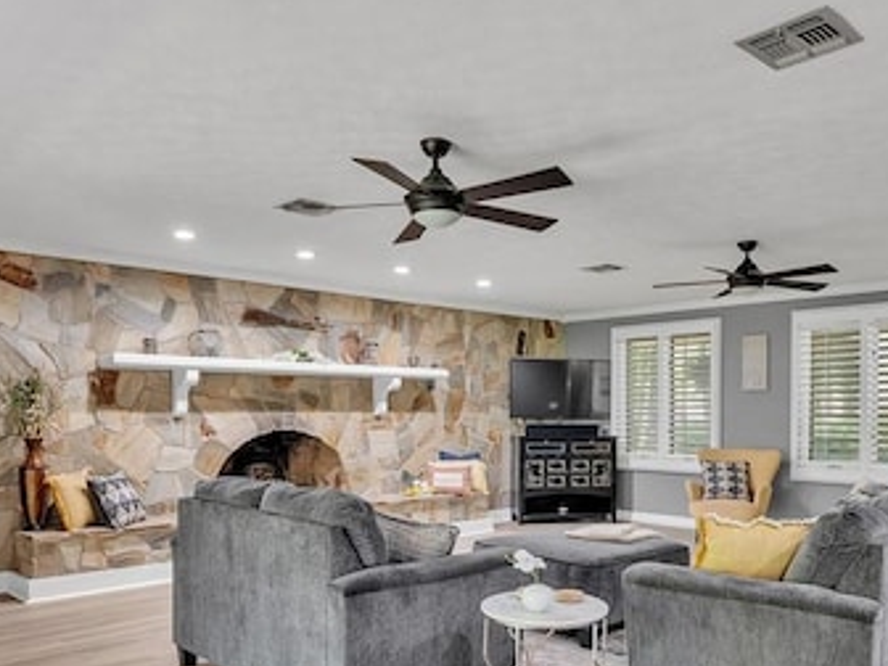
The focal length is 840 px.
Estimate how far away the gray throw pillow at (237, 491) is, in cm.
384.8
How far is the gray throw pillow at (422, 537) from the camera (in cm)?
355.7
